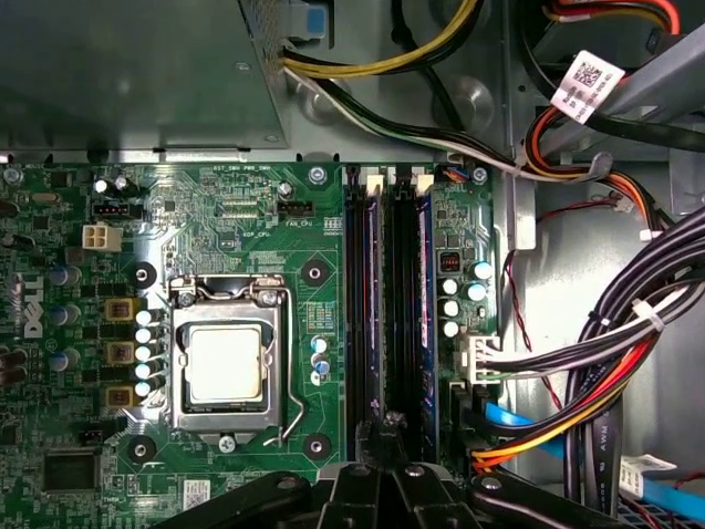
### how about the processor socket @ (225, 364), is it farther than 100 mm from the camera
Yes

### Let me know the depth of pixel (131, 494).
Somewhere near 184 mm.

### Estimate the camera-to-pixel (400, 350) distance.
I'd estimate 188 mm.

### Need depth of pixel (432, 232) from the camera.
Looks like 174 mm.

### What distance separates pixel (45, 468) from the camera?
Close to 182 mm.

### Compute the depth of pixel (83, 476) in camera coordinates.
It's 183 mm away.

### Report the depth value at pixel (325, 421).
Around 189 mm.

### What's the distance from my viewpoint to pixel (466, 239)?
Close to 196 mm.

